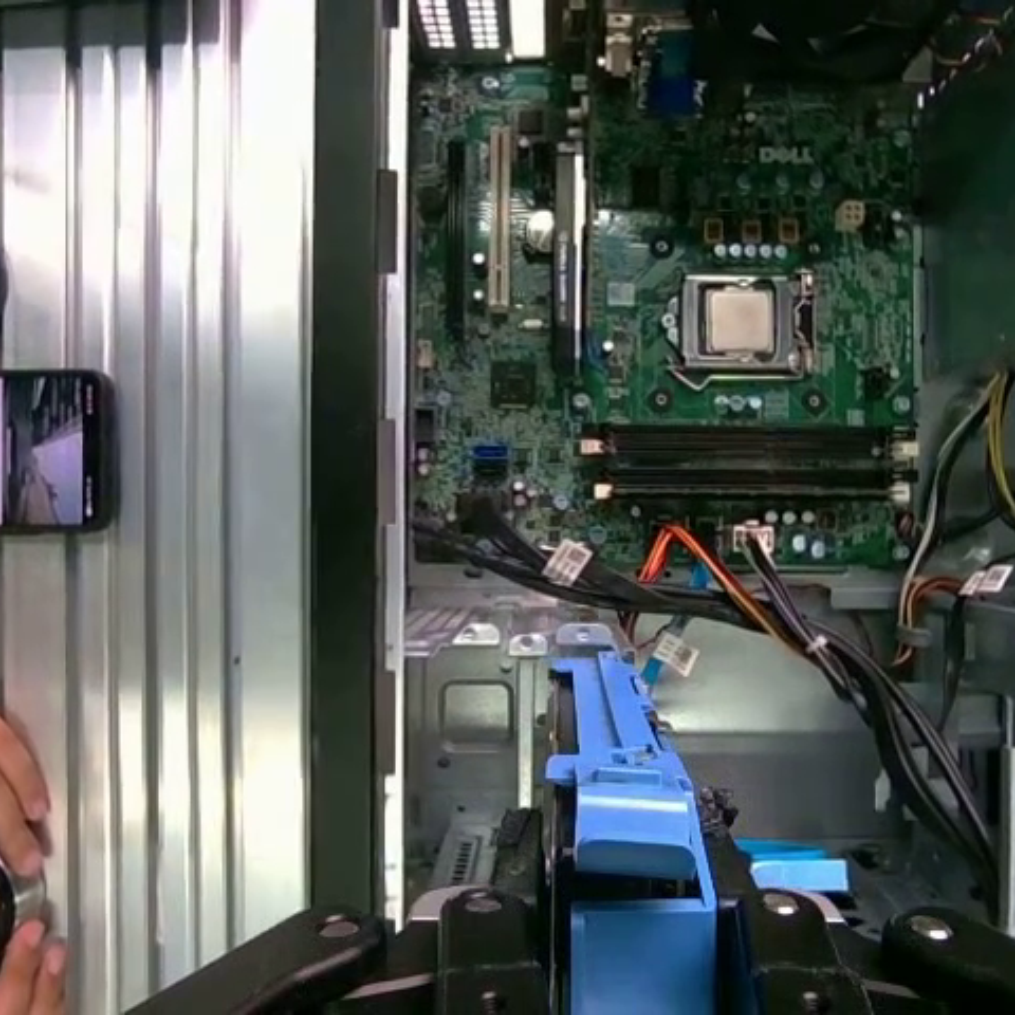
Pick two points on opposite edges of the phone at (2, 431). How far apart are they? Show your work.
Physical size ≈ 7.8 cm
Edge pixels: (2, 371), (2, 531)
Apparent size = 531 − 371 = 160 px
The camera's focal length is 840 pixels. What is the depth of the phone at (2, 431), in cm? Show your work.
Distance = focal length × physical size / apparent size = 840 × 7.8 / 160 = 41.0 cm
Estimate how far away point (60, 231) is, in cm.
41.8
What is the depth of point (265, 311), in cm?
41.9
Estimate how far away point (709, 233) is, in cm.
40.2
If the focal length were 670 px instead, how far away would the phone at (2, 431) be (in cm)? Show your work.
Distance = focal length × physical size / apparent size = 670 × 7.8 / 160 = 32.7 cm
